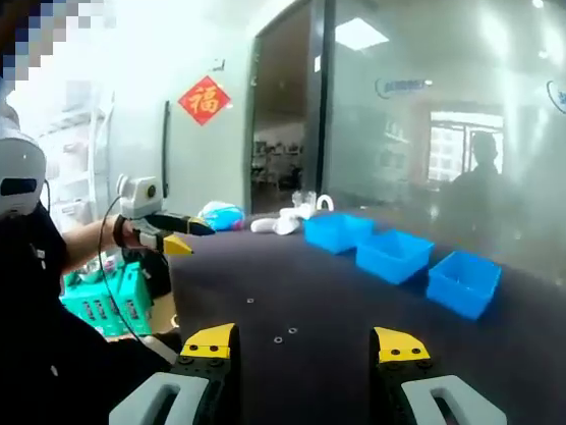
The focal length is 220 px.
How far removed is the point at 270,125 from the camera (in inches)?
61.65

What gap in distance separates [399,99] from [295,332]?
776mm

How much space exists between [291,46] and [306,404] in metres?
1.693

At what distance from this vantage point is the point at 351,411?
124 mm

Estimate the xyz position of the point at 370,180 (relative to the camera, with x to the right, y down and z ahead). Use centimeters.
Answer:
(33.4, -12.7, 78.5)

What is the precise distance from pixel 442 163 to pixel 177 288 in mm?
752

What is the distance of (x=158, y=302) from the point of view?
4.480ft

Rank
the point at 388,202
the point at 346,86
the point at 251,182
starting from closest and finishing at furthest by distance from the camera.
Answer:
1. the point at 388,202
2. the point at 346,86
3. the point at 251,182

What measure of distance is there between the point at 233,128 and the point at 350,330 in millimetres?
1744

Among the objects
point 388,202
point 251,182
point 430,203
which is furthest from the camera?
point 251,182

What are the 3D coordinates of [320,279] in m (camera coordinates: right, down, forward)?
(0.065, 0.120, 0.367)

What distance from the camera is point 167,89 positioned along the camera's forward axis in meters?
1.373

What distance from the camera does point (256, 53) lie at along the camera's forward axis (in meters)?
1.551

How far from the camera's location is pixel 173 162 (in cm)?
155.7

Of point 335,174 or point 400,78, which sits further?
point 335,174

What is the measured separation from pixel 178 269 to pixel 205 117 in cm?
152.8

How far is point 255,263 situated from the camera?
427 mm

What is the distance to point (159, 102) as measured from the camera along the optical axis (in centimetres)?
138.1

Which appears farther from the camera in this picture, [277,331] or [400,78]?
[400,78]

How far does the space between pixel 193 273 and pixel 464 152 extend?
0.759 meters

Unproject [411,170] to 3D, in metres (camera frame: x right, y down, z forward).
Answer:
(0.425, -0.148, 0.622)

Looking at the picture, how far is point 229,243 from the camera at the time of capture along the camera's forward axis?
0.534 m

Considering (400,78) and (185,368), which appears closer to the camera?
(185,368)
